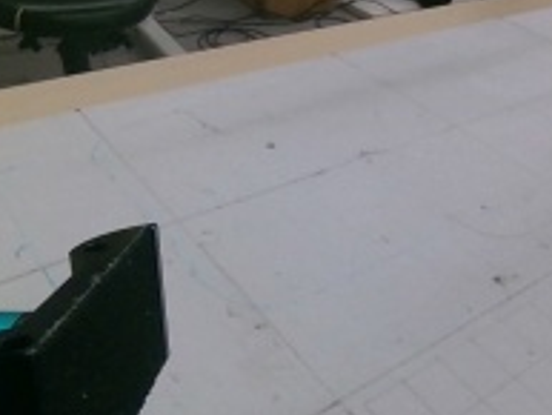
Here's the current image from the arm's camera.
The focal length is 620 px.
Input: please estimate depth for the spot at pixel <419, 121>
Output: roughly 40.5 cm
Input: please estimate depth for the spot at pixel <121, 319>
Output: roughly 8.8 cm
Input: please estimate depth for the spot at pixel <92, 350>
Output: roughly 7.9 cm
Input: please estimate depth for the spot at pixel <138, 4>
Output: roughly 119.8 cm
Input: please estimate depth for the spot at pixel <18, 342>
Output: roughly 6.9 cm
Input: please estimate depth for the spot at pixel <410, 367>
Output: roughly 23.6 cm
